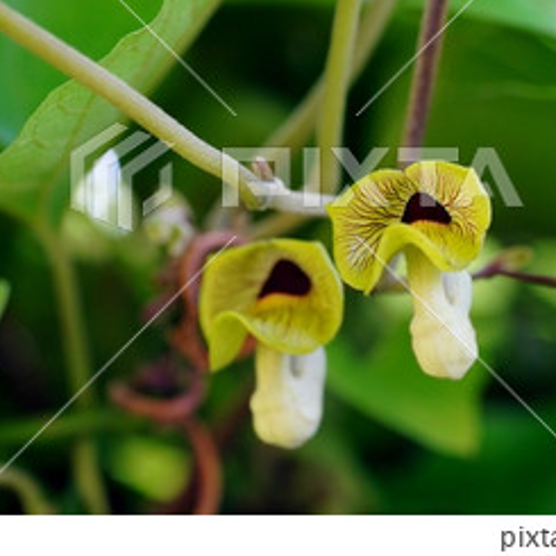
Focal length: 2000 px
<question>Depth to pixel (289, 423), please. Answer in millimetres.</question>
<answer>about 300 millimetres</answer>
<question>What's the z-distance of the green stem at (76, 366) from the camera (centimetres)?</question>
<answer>about 36.2 centimetres</answer>
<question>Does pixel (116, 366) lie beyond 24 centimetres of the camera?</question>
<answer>yes</answer>
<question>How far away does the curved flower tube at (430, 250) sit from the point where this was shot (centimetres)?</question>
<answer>about 28.4 centimetres</answer>
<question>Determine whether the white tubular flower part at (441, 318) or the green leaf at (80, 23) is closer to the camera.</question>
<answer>the white tubular flower part</answer>
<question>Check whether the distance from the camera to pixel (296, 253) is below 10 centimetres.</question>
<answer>no</answer>
